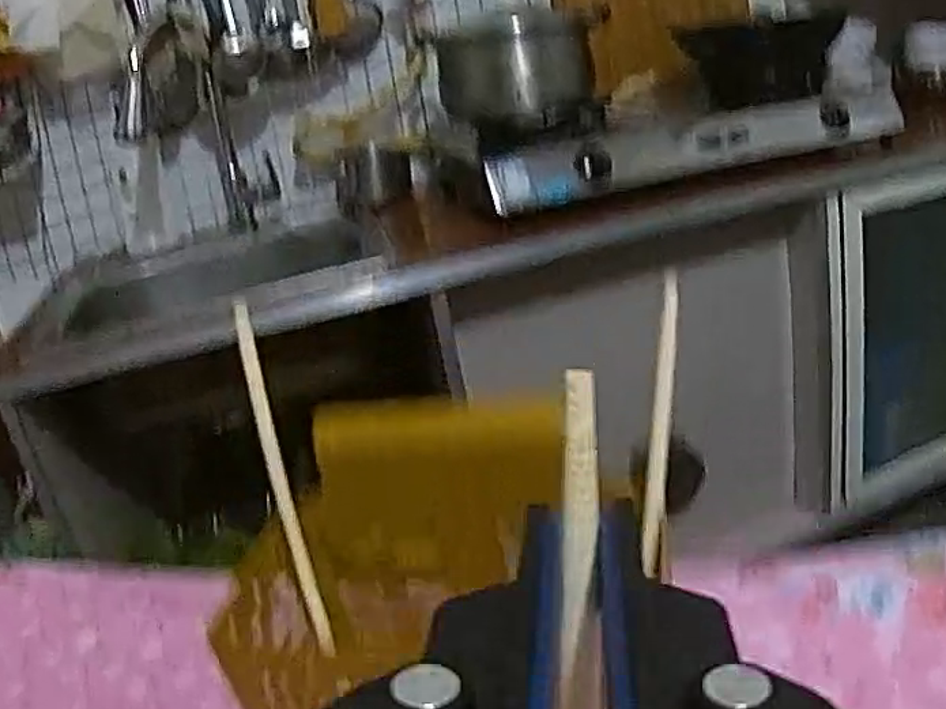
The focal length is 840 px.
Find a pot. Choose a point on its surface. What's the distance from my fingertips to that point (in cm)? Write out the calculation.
Where the fingertips would meet: at (581, 536), depth ≈ 12.9 cm
Pot: at (522, 66), depth ≈ 120.4 cm
Ahead = object depth - fingertip depth = 120.4 - 12.9 = 107.5 cm
Right of the fingertips ≈ -7.8 cm
Down from the fingertips ≈ -39.0 cm
Straight-line distance = sqrt(ahead^2 + right^2 + down^2) = sqrt(107.5^2 + (-7.8)^2 + (-39.0)^2) = 114.6 cm
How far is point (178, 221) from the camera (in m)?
1.402
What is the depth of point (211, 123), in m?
1.393
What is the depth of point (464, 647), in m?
0.087
